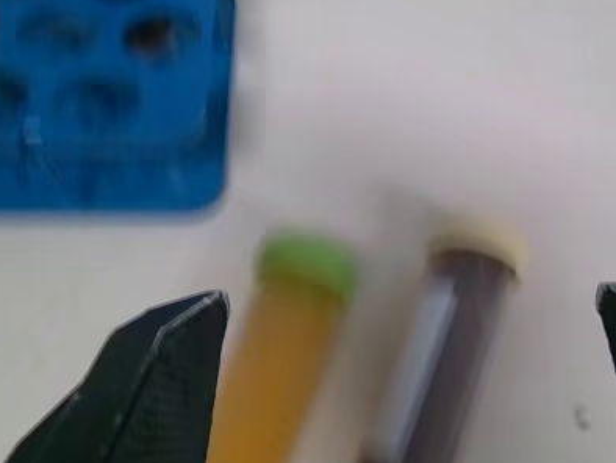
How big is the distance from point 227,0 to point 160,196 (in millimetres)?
107

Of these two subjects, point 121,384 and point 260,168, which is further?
point 260,168

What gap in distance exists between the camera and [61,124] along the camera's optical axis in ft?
0.667

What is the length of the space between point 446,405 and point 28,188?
0.529ft

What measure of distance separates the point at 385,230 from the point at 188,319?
0.494ft

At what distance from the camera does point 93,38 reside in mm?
222

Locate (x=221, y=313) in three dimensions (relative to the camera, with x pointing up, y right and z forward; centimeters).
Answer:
(-1.3, -1.4, 10.0)

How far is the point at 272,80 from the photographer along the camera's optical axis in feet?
0.878

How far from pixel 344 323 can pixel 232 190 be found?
0.229ft

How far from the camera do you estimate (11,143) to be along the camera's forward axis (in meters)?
0.200

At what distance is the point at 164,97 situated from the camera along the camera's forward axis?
8.27 inches

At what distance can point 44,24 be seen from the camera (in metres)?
0.224

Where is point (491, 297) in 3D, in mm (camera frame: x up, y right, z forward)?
(-20, 57, 185)

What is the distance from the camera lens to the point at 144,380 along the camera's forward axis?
6.9 centimetres

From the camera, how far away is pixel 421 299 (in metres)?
0.211

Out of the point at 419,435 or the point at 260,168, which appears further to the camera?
the point at 260,168

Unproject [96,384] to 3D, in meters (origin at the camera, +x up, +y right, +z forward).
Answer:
(-0.017, -0.023, 0.069)

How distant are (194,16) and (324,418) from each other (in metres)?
0.148

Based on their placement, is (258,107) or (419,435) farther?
(258,107)

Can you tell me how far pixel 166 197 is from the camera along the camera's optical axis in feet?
0.748

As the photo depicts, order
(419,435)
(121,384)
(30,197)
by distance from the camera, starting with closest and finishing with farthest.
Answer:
(121,384) < (419,435) < (30,197)

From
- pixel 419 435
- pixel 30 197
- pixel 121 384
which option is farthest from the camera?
pixel 30 197

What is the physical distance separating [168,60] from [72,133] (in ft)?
0.139
